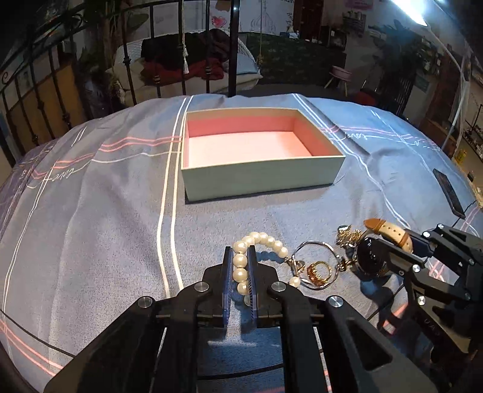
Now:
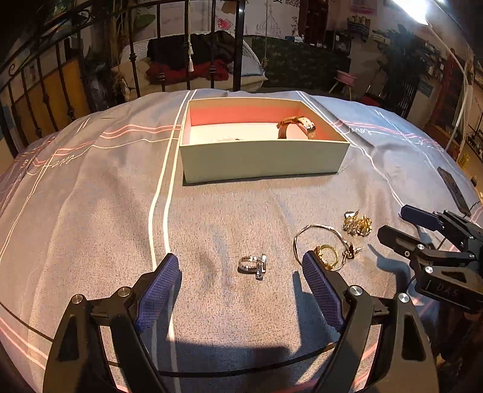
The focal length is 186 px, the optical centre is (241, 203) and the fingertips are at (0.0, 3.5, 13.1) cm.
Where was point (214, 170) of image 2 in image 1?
[216, 189]
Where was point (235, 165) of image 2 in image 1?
[236, 185]
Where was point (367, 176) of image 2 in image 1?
[362, 187]
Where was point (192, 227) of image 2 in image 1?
[198, 248]
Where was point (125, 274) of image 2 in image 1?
[139, 293]
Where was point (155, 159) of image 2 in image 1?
[156, 175]
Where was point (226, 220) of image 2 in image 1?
[228, 240]
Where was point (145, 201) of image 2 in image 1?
[151, 223]
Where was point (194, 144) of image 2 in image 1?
[196, 166]
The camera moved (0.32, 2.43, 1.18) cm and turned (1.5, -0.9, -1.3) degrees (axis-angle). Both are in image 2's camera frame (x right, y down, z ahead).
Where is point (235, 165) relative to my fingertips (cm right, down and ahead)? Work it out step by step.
Match in image 1: (236, 185)
Lens distortion: small
Corrected for the turn = (236, 185) rotated by (-1.5, 0.9, 1.3) degrees = (239, 190)
Disparity in y = 190 - 165 = 25 px
Pixels from centre = 190 - 203 = -13 px
Depth = (focal length × move down - pixels from centre × move ahead) / disparity = (186 × 2.43 - (-13) × 1.18) / 25 = (451.98 - (-15.34)) / 25 = 467.32 / 25 = 18.7 cm
Right of the camera = (x - centre x) × depth / focal length = (235 - 241) × 18.7 / 186 = -0.6 cm
Down from the camera = (y - centre y) × depth / focal length = (165 - 203) × 18.7 / 186 = -3.8 cm
From the fingertips = (right, down, depth) - fingertips = (-0.6, -3.8, 18.7) - (0.0, 3.5, 13.1) = (-0.6, -7.3, 5.6) cm
Between the fingers? no
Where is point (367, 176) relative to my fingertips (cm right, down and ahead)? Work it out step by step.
Match in image 1: (362, 187)
Lens distortion: too large to triangulate
Depth by eye ≈ 21.0 cm
Right of the camera ≈ 17.4 cm
Down from the camera ≈ -3.7 cm
From the fingertips = (right, down, depth) - fingertips = (17.4, -3.7, 21.0) - (0.0, 3.5, 13.1) = (17.4, -7.2, 7.9) cm
Between the fingers? no
